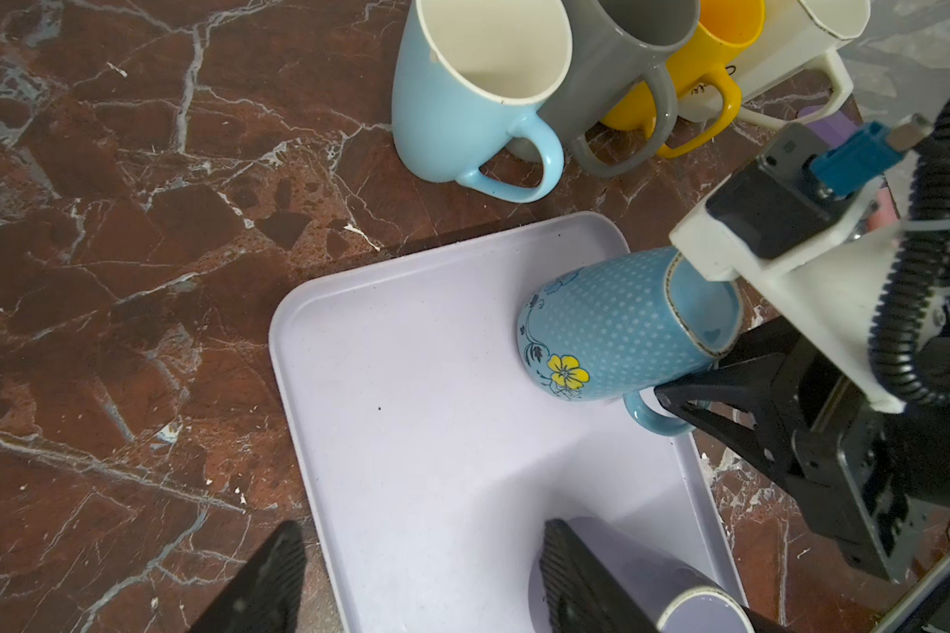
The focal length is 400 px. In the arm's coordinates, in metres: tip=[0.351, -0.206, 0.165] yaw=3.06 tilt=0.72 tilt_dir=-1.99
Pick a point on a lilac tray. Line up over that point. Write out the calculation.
Lilac tray: pixel (380, 394)
Spot straight below the gripper: (349, 462)
Offset right in the picture ≈ 0.018 m
Offset up in the picture ≈ 0.038 m
Picture right, in the arm's axes = (cos(yaw), sin(yaw)) = (cos(3.06), sin(3.06)) = (-0.997, 0.082)
Picture up, in the arm's axes = (-sin(yaw), cos(yaw)) = (-0.082, -0.997)
Move = offset right × picture right + offset up × picture up = 0.018 × (-0.997, 0.082) + 0.038 × (-0.082, -0.997) = (-0.021, -0.036) m
Goal = tip + move = (0.351, -0.206) + (-0.021, -0.036) = (0.330, -0.242) m
Distance to move = √((-0.021)² + (-0.036)²) = 0.042 m
Lined up already (within 0.02 m)? 0.042 ≥ 0.02, so no
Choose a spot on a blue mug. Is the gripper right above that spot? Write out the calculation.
Blue mug: pixel (607, 332)
Spot straight below the gripper: (349, 462)
Offset right in the picture ≈ 0.127 m
Offset up in the picture ≈ 0.066 m
Picture right, in the arm's axes = (cos(yaw), sin(yaw)) = (cos(3.06), sin(3.06)) = (-0.997, 0.082)
Picture up, in the arm's axes = (-sin(yaw), cos(yaw)) = (-0.082, -0.997)
Move = offset right × picture right + offset up × picture up = 0.127 × (-0.997, 0.082) + 0.066 × (-0.082, -0.997) = (-0.132, -0.055) m
Goal = tip + move = (0.351, -0.206) + (-0.132, -0.055) = (0.219, -0.261) m
Distance to move = √((-0.132)² + (-0.055)²) = 0.143 m
Lined up (within 0.02 m)? 0.143 ≥ 0.02, so no
